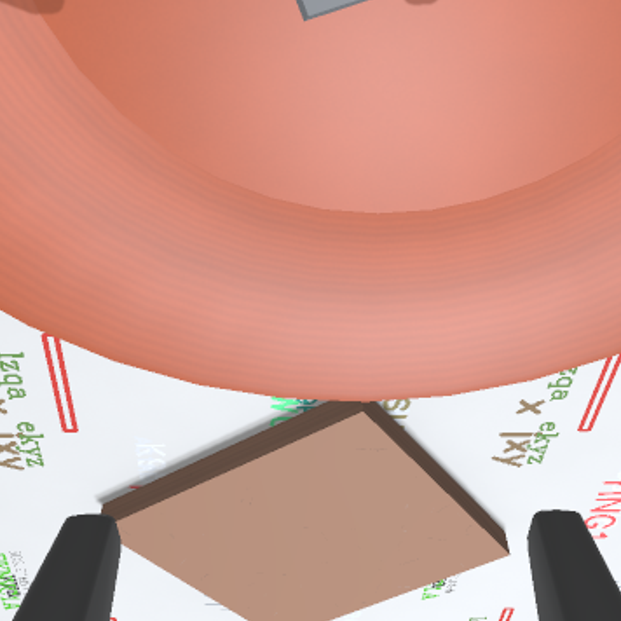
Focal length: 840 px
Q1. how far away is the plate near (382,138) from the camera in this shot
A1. I'd estimate 18.2 cm.

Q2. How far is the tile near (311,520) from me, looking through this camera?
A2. Roughly 27.8 cm.

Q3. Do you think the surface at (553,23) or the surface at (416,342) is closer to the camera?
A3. Looks like the surface at (553,23).

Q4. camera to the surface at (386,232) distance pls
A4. Looks like 19.9 cm.

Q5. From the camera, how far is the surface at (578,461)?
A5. Roughly 27.7 cm.

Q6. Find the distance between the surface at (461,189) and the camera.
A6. About 19.2 cm from the camera.

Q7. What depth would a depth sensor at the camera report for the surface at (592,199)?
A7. That's 19.1 cm.

